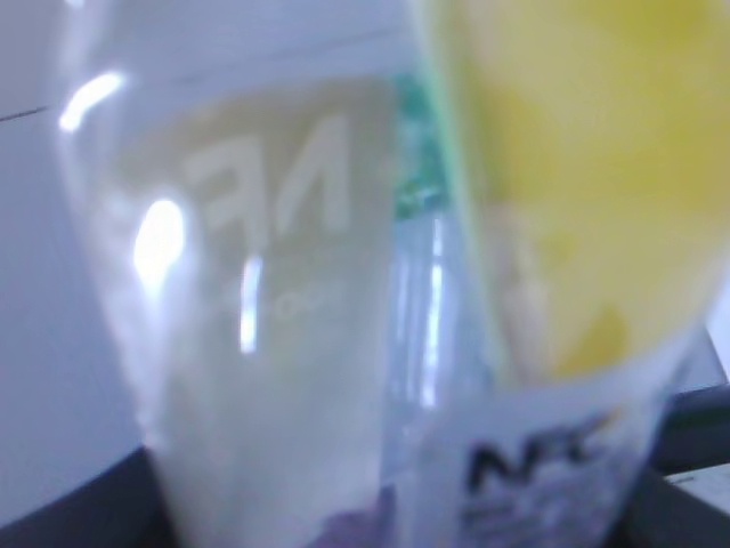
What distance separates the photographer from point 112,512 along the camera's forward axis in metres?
0.067

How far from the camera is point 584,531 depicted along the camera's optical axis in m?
0.073

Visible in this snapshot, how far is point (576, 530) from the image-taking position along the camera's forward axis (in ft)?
0.250

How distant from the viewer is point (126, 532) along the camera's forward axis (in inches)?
2.46

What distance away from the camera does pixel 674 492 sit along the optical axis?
0.074 meters

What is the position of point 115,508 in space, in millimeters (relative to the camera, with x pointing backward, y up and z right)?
(-68, -30, -30)

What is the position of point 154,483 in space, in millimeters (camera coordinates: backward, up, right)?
(-74, -30, -28)

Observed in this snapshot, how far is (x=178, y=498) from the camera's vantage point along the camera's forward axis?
0.072 meters

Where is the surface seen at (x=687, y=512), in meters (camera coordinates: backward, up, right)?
(-0.068, -0.031, 0.039)

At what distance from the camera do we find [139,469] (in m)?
0.078

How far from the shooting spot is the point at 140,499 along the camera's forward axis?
2.76 inches

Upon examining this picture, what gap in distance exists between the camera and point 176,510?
0.070m
